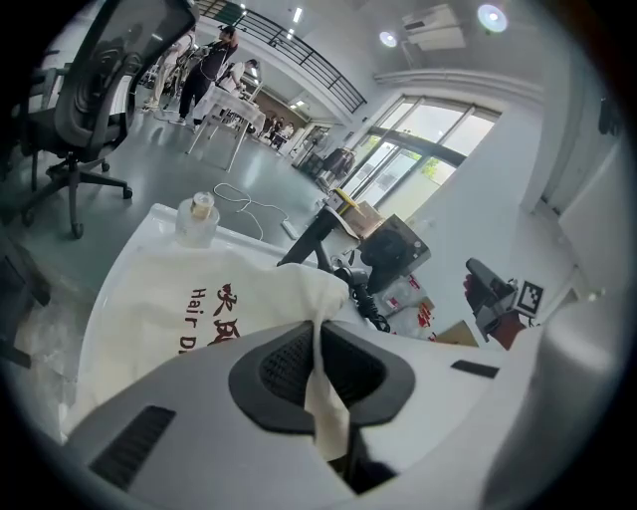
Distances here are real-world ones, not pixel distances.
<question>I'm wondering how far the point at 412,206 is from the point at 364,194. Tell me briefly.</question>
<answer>About 1.30 m.</answer>
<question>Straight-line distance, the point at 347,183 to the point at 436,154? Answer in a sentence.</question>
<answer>They're about 2.39 m apart.</answer>
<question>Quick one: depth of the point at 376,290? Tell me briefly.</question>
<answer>Roughly 1.61 m.</answer>
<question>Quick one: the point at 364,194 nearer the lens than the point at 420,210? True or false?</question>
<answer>false</answer>
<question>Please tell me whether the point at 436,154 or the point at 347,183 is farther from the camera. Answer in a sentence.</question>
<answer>The farther one is the point at 347,183.</answer>
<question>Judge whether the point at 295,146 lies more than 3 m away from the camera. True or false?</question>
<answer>true</answer>
